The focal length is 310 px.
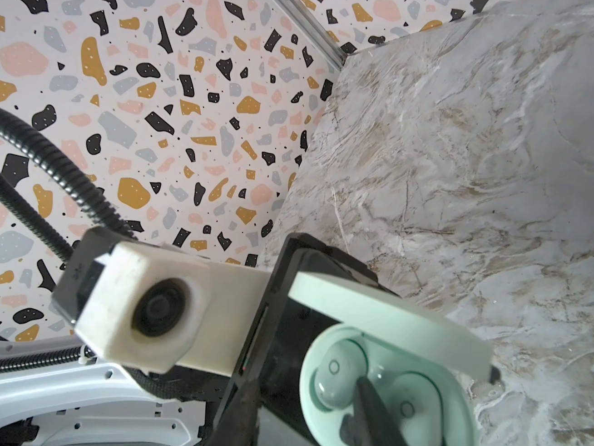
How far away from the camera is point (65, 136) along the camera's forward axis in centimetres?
57.7

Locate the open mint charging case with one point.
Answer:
(386, 323)

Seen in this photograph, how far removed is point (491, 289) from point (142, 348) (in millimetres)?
387

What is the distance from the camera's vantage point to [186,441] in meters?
0.412

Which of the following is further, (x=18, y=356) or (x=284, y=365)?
(x=18, y=356)

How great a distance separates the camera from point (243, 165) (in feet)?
2.537

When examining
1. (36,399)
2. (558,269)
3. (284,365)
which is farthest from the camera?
(558,269)

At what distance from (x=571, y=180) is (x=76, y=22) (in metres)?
0.799

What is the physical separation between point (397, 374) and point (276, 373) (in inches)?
2.36

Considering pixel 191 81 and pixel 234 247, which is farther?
pixel 234 247

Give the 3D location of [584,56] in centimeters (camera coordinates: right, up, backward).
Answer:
(36.9, 20.0, -37.6)

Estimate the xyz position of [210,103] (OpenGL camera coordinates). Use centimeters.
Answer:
(-19.8, 25.7, -70.4)

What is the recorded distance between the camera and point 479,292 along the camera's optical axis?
14.54 inches

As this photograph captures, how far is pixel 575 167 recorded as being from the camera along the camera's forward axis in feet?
1.120

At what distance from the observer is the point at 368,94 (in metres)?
0.683

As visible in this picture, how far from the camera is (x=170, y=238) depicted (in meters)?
0.713

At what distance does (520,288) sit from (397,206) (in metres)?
0.212

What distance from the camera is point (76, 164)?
1.948 feet
